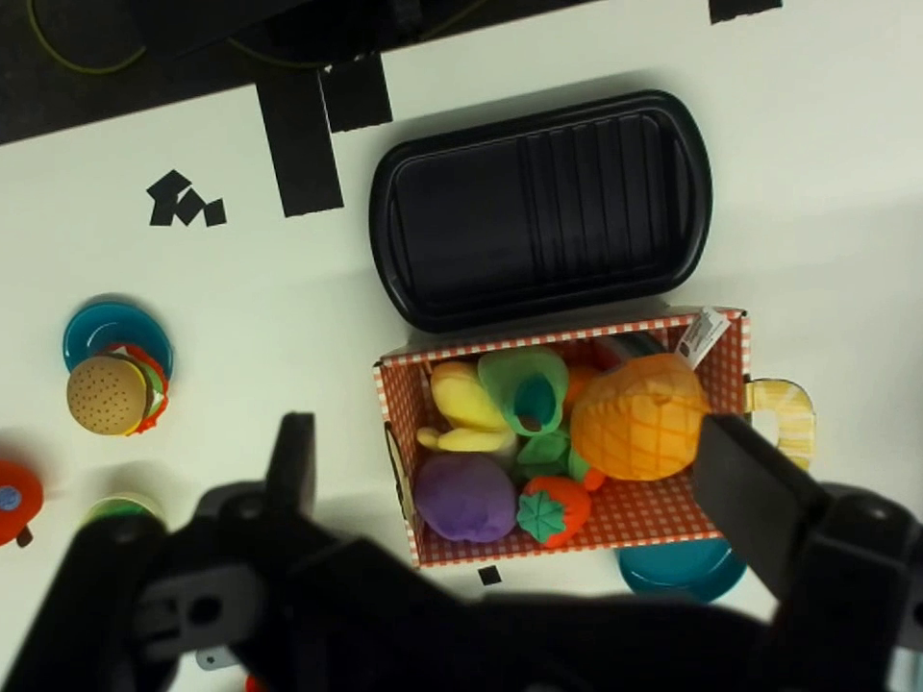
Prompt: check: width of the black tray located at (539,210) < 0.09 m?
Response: no

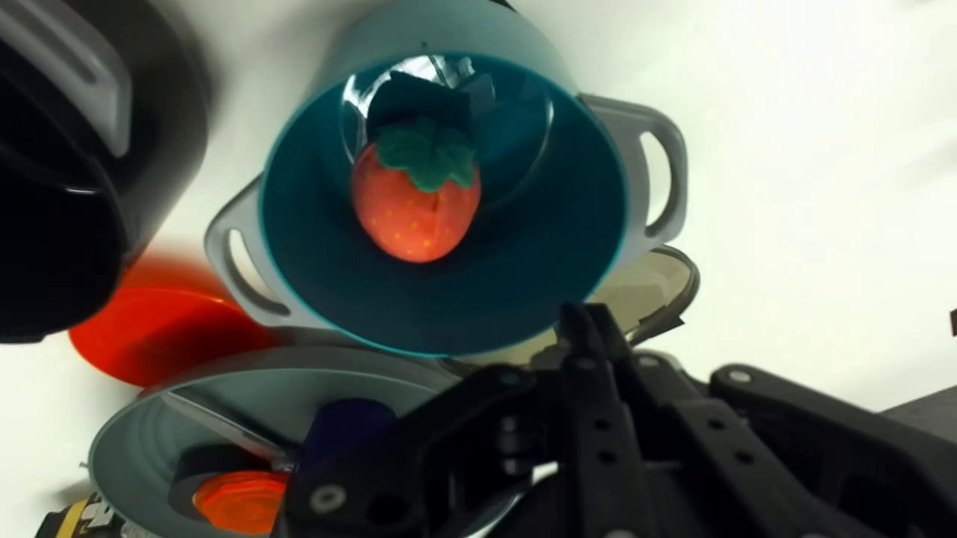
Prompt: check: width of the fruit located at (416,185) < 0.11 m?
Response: yes

